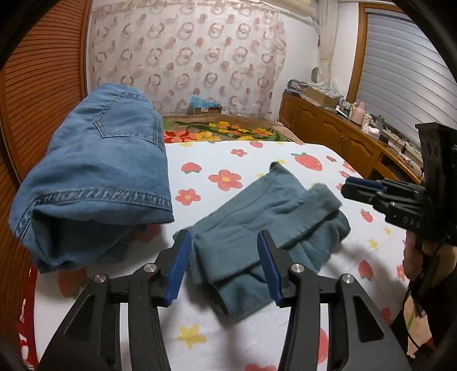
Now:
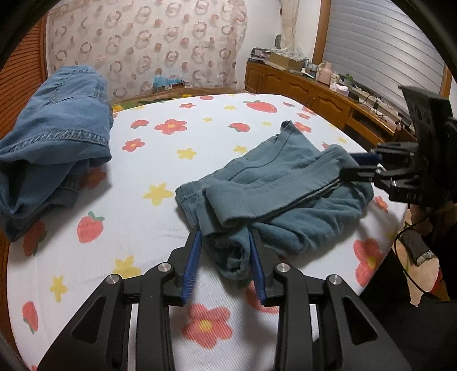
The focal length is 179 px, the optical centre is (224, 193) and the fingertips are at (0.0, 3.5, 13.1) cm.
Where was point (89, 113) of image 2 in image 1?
[151, 169]
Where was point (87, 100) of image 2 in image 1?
[146, 149]
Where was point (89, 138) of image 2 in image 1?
[154, 203]
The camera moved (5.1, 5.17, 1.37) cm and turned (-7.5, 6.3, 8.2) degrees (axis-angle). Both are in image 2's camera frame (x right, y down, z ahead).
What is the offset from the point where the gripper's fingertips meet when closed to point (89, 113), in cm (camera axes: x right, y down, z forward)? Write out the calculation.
Same point in image 1: (151, 169)
Lens distortion: too large to triangulate
Depth by eye ≈ 13.1 cm
Right of the camera ≈ -14.0 cm
Down from the camera ≈ -8.3 cm
From the fingertips = (right, down, depth) − fingertips = (-14.0, -8.3, 13.1) − (0.0, 3.5, 13.1) = (-14.0, -11.8, 0.0) cm
Between the fingers? no
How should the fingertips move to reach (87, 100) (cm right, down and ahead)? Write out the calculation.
Same point in image 1: (146, 149)
Lens distortion: too large to triangulate
Depth by eye ≈ 13.4 cm
Right of the camera ≈ -15.3 cm
Down from the camera ≈ -10.3 cm
From the fingertips = (right, down, depth) − fingertips = (-15.3, -10.3, 13.4) − (0.0, 3.5, 13.1) = (-15.3, -13.8, 0.3) cm
Between the fingers? no
